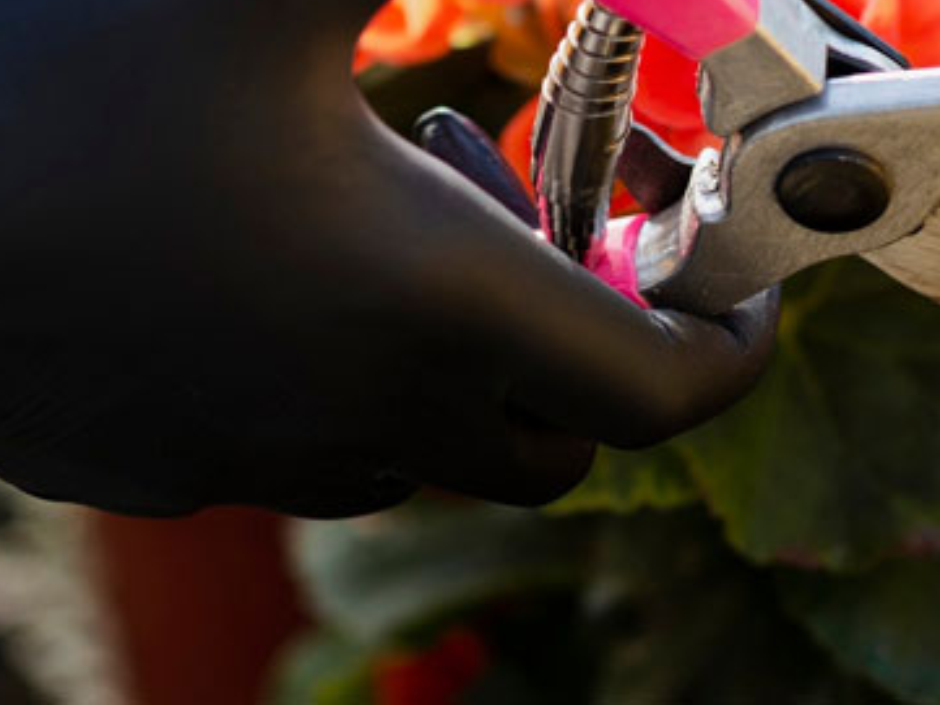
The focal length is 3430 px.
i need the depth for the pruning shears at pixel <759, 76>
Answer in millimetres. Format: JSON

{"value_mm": 468}

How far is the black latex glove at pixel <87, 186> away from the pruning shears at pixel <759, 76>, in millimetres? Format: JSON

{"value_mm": 93}

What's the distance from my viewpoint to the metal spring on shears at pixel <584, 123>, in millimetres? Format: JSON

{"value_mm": 481}

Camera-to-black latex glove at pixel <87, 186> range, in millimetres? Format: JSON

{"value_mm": 436}

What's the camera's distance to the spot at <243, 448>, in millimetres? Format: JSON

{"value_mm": 466}

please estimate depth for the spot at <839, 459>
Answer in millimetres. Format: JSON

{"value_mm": 568}

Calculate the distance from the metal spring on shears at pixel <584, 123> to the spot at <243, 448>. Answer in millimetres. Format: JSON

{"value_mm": 65}

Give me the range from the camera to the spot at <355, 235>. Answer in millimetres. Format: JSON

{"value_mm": 448}

